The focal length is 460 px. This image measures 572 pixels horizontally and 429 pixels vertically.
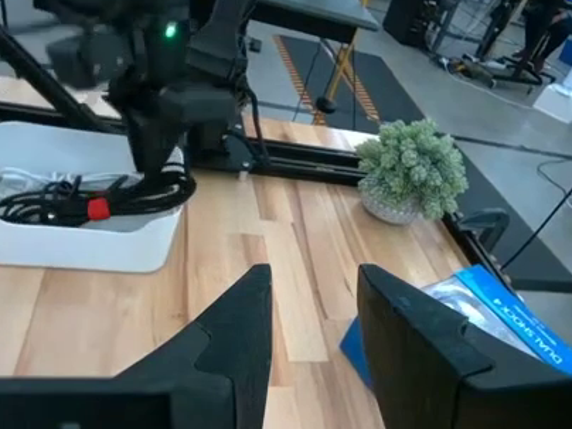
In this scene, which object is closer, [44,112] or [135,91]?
[135,91]

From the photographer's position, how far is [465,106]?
3.831m

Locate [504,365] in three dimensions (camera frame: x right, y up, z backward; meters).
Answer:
(0.029, -0.020, -0.061)

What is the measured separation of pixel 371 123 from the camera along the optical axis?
10.031 ft

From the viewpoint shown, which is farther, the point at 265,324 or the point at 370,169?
the point at 370,169

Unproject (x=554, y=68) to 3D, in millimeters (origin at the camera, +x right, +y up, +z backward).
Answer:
(2897, 1577, -4903)

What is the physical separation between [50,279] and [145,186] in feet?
0.415

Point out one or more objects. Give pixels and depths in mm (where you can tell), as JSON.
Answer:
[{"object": "white bin", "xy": [60, 234], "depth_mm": 421}, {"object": "red band", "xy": [96, 207]}]

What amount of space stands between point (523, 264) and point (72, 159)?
2.236 m

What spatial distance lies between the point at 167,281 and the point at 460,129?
332.9cm

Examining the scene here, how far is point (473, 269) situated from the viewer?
51.7cm

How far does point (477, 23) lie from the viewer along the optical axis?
15.511 feet

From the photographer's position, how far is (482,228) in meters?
0.684

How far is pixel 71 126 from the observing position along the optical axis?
1.874ft

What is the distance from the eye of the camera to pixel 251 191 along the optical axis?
0.634 meters

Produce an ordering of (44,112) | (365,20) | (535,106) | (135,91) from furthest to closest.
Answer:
(535,106), (365,20), (44,112), (135,91)

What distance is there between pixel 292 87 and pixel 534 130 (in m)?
2.157

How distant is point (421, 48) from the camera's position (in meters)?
4.856
